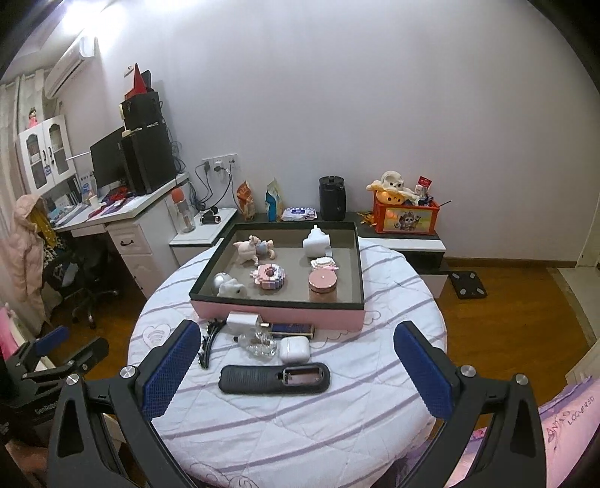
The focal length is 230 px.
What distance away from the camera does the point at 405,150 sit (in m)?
1.047

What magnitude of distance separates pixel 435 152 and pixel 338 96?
0.612 m

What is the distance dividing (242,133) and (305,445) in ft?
4.390

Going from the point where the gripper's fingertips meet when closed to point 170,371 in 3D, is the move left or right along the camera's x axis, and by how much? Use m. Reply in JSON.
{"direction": "left", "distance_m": 0.051}

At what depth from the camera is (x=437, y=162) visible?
1.039 m

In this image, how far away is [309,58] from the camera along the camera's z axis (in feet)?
2.748

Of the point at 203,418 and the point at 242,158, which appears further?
the point at 242,158

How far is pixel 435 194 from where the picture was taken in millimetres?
1153

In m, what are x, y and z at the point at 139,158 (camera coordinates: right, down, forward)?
(-0.825, -0.523, 0.934)

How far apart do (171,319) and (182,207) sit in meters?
0.951

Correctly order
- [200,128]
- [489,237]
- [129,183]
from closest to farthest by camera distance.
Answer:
[129,183]
[200,128]
[489,237]

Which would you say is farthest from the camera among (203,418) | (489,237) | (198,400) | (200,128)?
(489,237)

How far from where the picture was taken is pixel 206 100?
1.021m

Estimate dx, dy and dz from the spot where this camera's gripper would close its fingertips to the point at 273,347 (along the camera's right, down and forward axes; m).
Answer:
(-0.032, 0.092, 0.183)

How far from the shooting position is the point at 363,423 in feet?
0.705

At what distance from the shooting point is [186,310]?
0.395 meters

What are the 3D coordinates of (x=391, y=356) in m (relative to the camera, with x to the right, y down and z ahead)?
(0.136, 0.139, 0.285)

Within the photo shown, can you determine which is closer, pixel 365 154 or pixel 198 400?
pixel 198 400

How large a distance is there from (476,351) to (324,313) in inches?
45.21

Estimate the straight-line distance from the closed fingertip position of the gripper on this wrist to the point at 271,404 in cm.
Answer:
19.5

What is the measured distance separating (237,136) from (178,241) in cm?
68.0

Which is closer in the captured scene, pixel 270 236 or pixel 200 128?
pixel 270 236

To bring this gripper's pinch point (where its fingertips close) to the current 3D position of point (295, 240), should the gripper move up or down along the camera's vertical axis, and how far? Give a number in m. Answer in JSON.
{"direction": "up", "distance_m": 0.075}

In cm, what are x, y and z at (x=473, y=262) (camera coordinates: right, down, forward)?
(132.4, 3.9, 135.1)

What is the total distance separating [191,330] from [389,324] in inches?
12.28

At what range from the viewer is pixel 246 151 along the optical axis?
1.195m

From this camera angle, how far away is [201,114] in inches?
42.33
